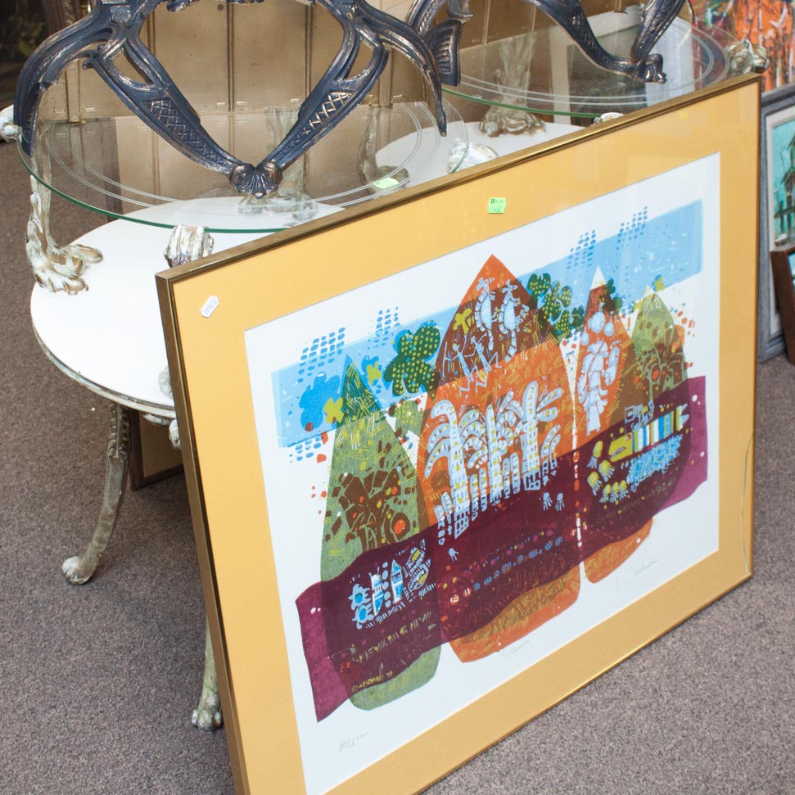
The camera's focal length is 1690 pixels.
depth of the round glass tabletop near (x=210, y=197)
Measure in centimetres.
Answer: It's about 216.0 centimetres away.
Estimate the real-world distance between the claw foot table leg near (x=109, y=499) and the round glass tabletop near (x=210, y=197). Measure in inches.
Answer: 25.6 inches
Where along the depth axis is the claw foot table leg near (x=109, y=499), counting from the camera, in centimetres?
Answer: The camera is 260.4 centimetres from the claw foot table leg near (x=109, y=499).
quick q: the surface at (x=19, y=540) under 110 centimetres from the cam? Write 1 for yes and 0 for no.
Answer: 0
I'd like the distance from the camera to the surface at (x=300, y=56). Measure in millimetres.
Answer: The surface at (x=300, y=56) sits about 2285 millimetres away.
